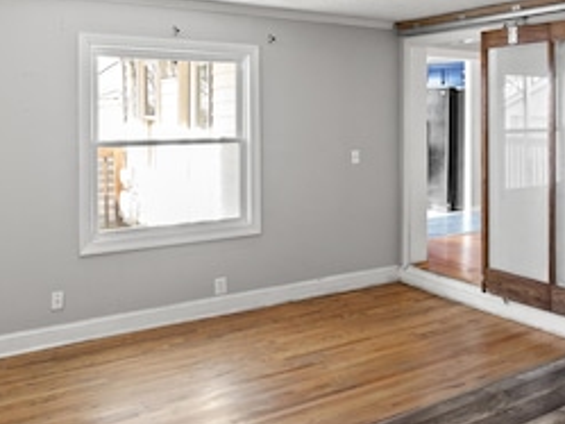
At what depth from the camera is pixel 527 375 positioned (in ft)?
11.8

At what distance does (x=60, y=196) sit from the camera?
4.85m

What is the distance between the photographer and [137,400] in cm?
400

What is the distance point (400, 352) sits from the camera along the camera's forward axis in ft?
14.4

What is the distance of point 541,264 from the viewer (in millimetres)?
4633

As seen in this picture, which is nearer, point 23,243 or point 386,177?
point 23,243

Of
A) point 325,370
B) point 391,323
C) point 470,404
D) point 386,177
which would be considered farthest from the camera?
point 386,177

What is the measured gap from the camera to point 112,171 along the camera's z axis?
515 cm

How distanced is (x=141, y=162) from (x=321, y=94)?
1518mm

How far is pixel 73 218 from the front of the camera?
16.1 feet

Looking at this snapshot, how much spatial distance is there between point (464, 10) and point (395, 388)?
2895 millimetres

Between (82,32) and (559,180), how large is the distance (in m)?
3.46

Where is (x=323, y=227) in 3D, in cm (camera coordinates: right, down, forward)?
(38, 12, 577)

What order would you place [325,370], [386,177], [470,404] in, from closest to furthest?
[470,404]
[325,370]
[386,177]

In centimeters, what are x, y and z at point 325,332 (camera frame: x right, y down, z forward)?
(34, 83, 486)

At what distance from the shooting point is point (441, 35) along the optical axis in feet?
17.8

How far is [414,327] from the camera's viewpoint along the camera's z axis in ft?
15.9

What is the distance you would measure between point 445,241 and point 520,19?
10.6 feet

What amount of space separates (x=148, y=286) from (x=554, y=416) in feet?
10.1

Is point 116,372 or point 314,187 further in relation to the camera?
point 314,187

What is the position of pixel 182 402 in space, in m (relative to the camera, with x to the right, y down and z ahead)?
(-0.48, 0.99, 3.91)

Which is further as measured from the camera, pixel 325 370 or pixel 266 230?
pixel 266 230

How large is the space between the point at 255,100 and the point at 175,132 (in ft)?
2.11
